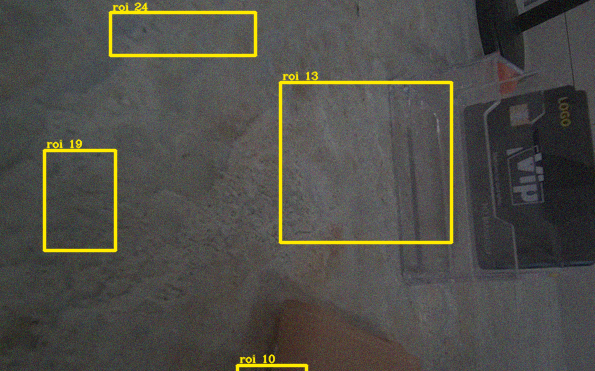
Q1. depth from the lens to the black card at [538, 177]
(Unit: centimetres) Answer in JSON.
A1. {"result_cm": 18.5}

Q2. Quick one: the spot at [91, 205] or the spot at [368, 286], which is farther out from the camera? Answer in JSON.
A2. {"result": "spot at [368, 286]"}

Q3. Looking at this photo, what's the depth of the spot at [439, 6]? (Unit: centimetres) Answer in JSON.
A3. {"result_cm": 25.8}

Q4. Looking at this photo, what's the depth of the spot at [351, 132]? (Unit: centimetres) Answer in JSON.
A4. {"result_cm": 14.7}

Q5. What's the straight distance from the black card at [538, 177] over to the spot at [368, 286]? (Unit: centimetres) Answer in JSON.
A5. {"result_cm": 11.7}

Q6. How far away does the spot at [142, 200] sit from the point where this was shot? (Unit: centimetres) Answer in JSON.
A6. {"result_cm": 7.7}

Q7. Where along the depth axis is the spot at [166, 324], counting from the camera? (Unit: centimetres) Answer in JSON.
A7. {"result_cm": 7.4}

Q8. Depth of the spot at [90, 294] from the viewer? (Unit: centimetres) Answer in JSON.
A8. {"result_cm": 6.5}

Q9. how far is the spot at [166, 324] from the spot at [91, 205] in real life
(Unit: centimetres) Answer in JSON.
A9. {"result_cm": 3.1}

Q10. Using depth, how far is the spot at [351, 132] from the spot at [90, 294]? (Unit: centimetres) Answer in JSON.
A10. {"result_cm": 11.4}

